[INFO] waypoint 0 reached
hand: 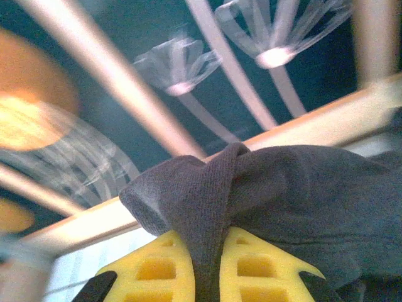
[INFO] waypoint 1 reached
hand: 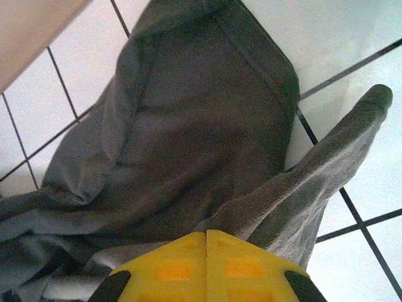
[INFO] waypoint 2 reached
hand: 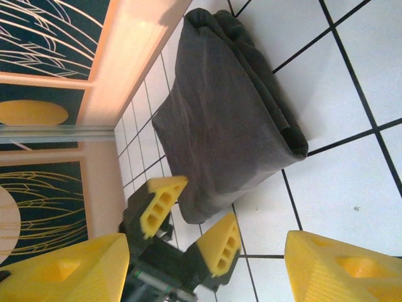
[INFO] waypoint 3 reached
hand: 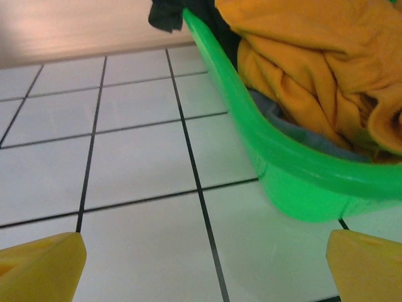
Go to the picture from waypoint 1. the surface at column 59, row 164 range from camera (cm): 27.2
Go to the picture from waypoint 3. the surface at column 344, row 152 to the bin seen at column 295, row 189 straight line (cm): 3.7
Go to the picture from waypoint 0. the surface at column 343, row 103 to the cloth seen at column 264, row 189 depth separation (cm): 31.8
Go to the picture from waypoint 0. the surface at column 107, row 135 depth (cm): 44.6
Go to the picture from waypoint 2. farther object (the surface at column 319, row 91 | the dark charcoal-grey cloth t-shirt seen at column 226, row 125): dark charcoal-grey cloth t-shirt seen at column 226, row 125
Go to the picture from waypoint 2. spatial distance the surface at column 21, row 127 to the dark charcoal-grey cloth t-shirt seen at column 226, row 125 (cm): 69.4
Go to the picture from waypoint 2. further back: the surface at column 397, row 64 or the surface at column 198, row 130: surface at column 198, row 130
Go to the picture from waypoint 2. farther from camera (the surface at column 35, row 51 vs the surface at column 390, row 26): surface at column 35, row 51
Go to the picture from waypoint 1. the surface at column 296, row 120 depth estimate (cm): 18.7
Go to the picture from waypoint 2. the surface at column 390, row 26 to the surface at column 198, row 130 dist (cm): 22.7
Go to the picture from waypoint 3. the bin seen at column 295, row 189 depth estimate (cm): 15.6
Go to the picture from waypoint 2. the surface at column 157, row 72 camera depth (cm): 52.1
